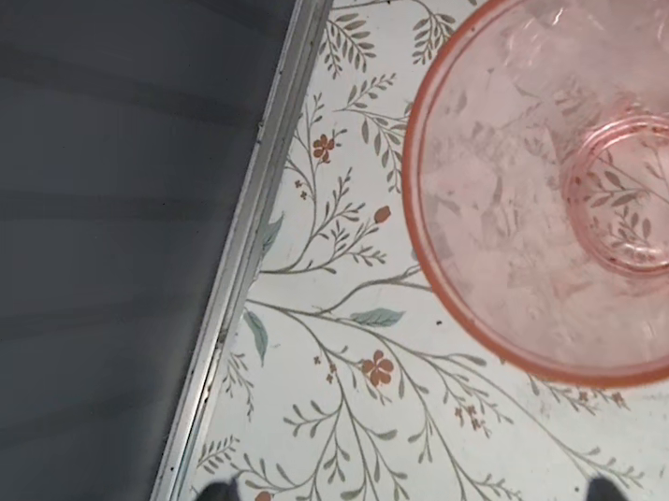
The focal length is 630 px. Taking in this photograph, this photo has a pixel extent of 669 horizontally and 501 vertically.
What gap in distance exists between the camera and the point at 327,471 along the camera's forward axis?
0.328 meters

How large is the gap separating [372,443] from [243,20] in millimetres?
226

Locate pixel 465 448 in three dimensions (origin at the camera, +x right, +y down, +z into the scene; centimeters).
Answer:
(6.0, 8.0, 28.9)

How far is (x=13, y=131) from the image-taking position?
0.281 m

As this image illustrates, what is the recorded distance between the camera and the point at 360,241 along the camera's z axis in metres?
0.314

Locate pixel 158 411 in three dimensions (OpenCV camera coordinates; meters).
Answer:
(-0.107, 0.091, 0.430)

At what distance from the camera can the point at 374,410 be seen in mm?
313

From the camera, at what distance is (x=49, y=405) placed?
1.177 ft

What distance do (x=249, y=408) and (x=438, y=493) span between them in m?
0.110

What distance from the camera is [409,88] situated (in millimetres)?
298

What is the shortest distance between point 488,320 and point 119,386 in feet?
0.993

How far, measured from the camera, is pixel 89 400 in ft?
1.247

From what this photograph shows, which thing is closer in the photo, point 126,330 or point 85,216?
point 85,216

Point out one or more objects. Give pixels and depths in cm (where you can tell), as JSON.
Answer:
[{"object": "pink tumbler", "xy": [606, 175], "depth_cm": 25.1}, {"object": "metal rail", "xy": [282, 81]}]

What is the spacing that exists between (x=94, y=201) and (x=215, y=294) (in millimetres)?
112

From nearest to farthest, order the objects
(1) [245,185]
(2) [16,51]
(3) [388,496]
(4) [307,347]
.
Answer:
(2) [16,51]
(3) [388,496]
(4) [307,347]
(1) [245,185]

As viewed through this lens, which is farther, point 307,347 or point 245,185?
point 245,185

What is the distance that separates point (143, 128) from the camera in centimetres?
33.5
